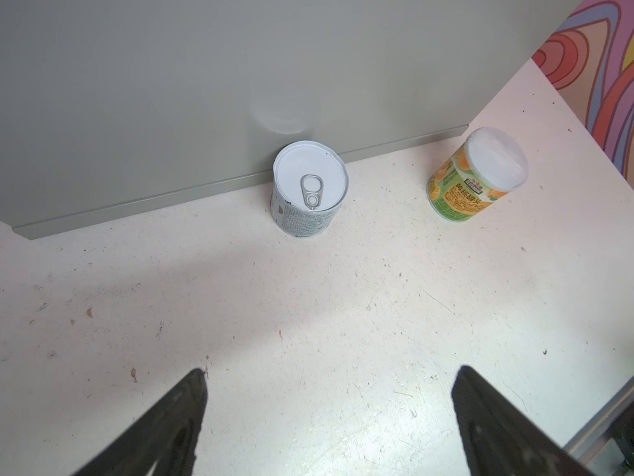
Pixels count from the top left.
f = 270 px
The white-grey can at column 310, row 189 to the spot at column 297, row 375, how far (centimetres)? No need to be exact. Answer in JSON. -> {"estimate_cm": 16}
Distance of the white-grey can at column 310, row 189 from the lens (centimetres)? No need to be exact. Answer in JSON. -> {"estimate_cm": 25}
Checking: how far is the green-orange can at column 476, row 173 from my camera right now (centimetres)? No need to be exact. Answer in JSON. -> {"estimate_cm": 28}
